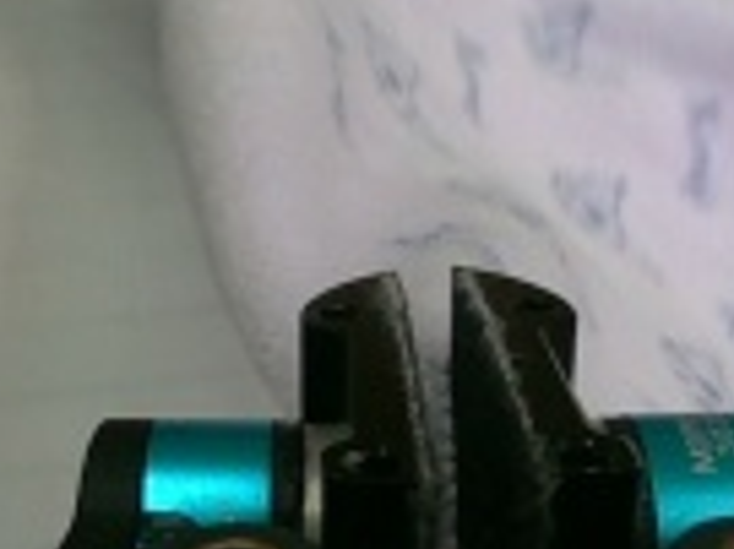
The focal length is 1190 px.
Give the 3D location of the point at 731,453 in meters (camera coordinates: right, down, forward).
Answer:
(0.025, 0.013, 0.084)

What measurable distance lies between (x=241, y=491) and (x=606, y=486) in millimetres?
25

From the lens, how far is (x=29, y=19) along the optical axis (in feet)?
1.161

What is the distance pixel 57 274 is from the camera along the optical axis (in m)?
0.291

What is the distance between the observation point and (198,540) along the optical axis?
0.236 feet

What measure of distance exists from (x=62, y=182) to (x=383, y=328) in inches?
8.66

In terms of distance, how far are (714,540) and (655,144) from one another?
265mm

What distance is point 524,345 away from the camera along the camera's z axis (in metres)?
0.097

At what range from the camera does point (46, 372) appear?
0.890 feet

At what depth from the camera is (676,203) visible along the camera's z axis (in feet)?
1.037

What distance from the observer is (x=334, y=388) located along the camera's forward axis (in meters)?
0.112

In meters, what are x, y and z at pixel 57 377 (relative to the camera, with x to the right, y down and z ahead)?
(-0.072, 0.024, 0.271)

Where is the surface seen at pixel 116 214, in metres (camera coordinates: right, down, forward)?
(-0.065, -0.015, 0.306)

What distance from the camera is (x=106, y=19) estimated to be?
0.359 metres

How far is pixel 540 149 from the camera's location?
31.3 cm
